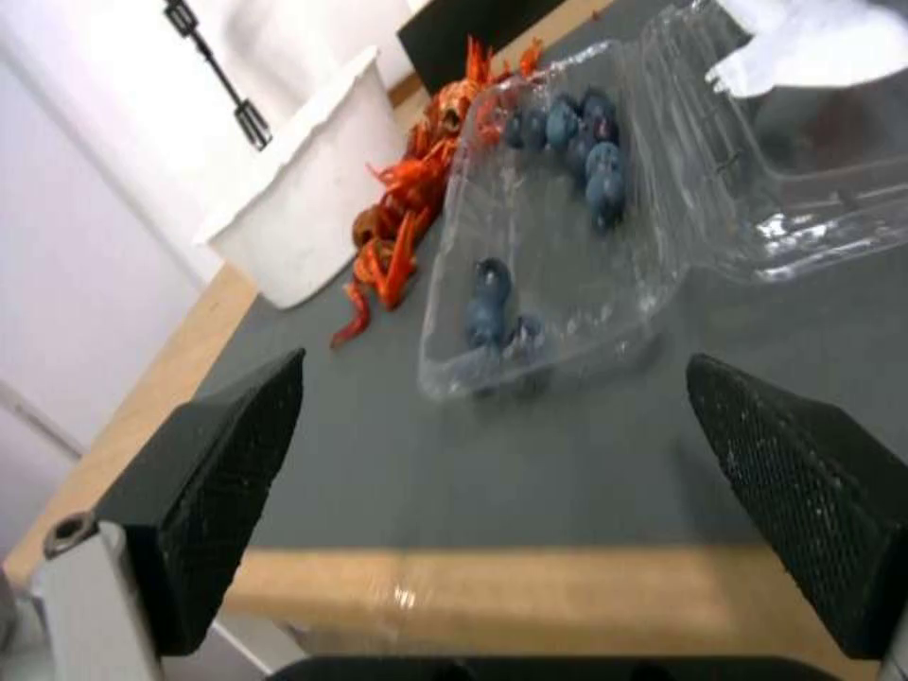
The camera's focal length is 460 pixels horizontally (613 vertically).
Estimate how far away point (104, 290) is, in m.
1.059
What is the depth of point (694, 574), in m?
0.123
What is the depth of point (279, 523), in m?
0.260
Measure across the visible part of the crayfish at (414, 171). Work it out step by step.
Real size ≈ 29.8 cm
Opposite edges: (331, 343), (477, 41)
Size in pixels = √((477 − 331)² + (343 − 41)²) = 335 px
